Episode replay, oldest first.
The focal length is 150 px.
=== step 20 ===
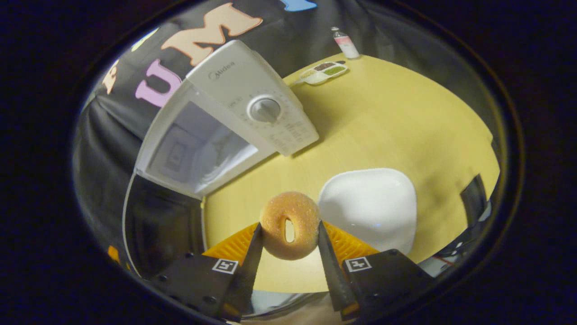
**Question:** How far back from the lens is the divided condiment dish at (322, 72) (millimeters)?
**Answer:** 374

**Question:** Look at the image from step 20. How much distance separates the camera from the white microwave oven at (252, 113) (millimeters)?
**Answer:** 182

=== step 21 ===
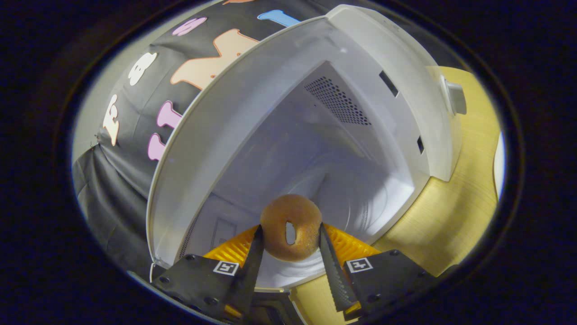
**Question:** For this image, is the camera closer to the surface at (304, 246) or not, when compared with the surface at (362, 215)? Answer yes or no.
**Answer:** Yes

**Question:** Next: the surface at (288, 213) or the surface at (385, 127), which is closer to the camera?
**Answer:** surface at (385, 127)

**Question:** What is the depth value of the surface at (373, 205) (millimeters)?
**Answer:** 163

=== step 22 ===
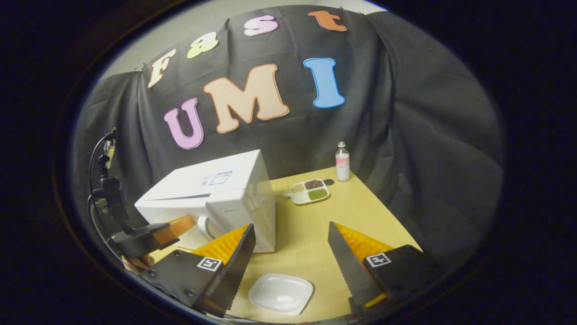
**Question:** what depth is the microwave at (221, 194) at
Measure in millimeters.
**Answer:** 258

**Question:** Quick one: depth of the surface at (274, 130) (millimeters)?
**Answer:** 654

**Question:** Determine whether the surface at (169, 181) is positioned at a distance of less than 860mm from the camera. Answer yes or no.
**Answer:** Yes

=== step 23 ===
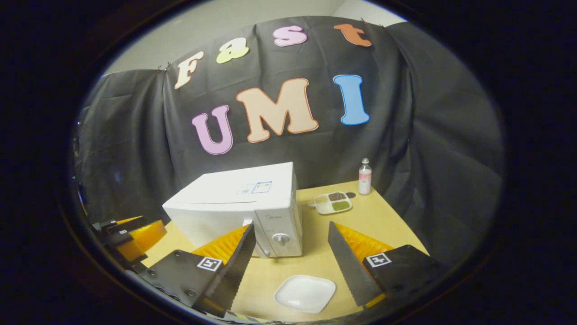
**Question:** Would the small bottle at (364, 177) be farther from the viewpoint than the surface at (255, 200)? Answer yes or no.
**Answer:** Yes

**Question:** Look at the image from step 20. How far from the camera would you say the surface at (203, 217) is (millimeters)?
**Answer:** 375

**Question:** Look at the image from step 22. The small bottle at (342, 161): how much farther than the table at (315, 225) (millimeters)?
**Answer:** 141

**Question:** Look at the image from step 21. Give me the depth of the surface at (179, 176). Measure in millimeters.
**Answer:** 62

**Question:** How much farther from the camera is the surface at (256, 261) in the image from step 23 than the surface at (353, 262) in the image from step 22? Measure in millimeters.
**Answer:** 306

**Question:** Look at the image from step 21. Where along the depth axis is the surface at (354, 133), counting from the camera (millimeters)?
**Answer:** 140

